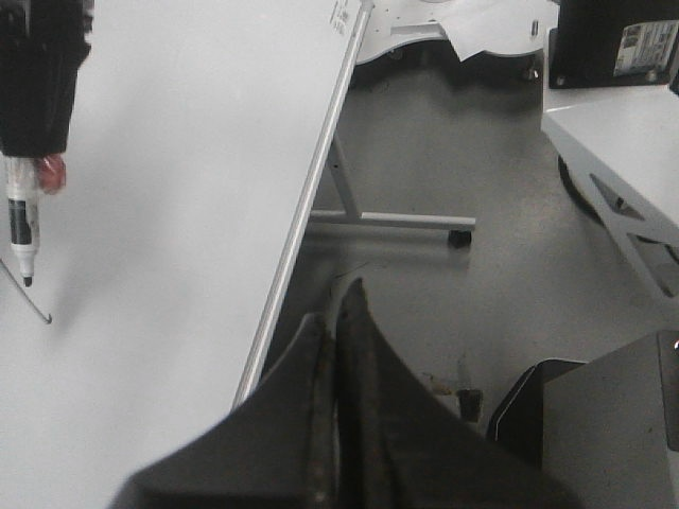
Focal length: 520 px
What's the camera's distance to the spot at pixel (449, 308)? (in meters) ~1.236 meters
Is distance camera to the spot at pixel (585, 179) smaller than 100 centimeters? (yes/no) yes
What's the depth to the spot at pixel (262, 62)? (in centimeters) ~53.4 centimeters
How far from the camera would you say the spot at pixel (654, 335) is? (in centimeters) ~55.5 centimeters
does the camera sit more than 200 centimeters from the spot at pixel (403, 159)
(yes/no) no
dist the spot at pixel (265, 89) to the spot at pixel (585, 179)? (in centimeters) ~31.8 centimeters
